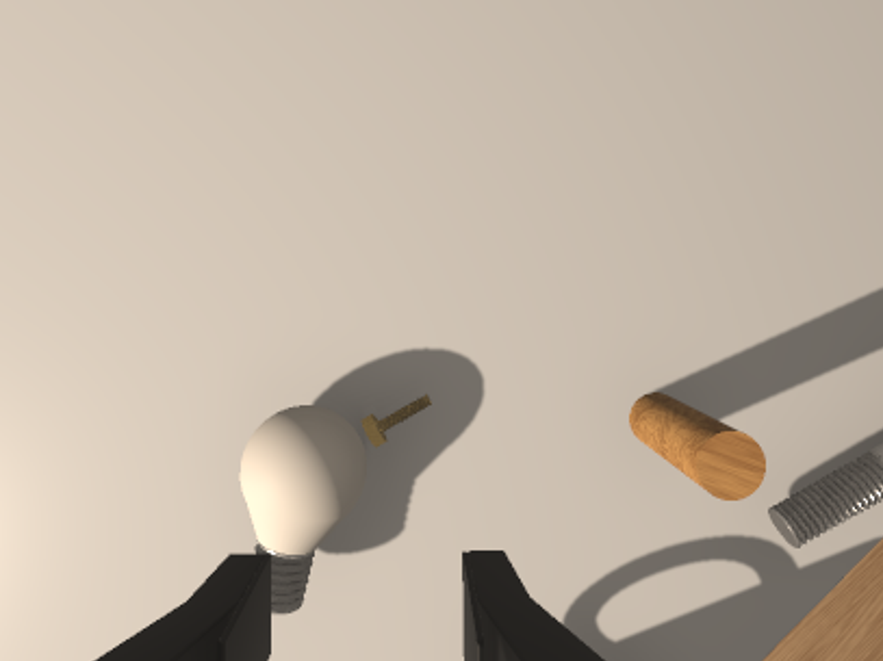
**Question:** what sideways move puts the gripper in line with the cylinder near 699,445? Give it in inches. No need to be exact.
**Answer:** 4 right

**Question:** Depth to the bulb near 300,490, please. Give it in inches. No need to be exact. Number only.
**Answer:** 10

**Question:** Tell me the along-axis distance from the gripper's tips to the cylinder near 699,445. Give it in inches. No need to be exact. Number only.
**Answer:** 4

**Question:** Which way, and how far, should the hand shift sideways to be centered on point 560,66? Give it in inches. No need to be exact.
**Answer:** 3 right

